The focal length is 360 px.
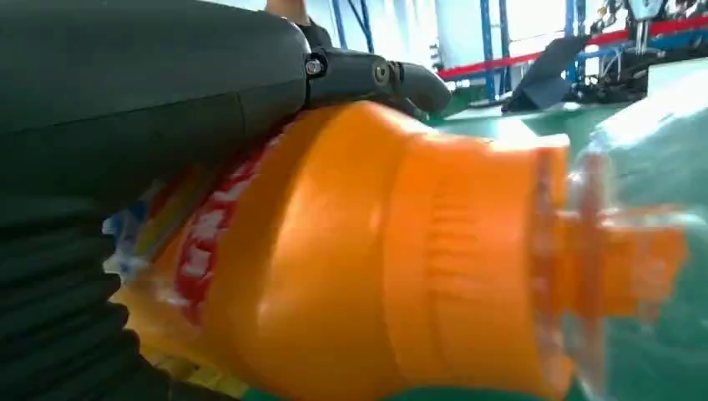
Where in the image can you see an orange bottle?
(400,267)

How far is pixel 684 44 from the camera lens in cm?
170.4
